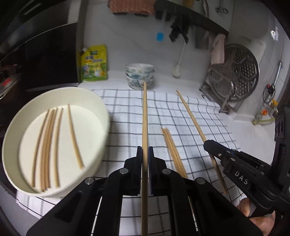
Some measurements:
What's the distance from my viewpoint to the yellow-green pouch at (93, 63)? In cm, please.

42.5 centimetres

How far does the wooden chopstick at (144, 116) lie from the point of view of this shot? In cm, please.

16.2 centimetres

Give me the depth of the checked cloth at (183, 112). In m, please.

0.390 metres

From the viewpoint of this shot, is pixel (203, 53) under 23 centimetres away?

no

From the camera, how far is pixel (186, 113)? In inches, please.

15.4 inches

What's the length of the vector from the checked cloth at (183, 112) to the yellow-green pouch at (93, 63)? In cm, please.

44.6 centimetres

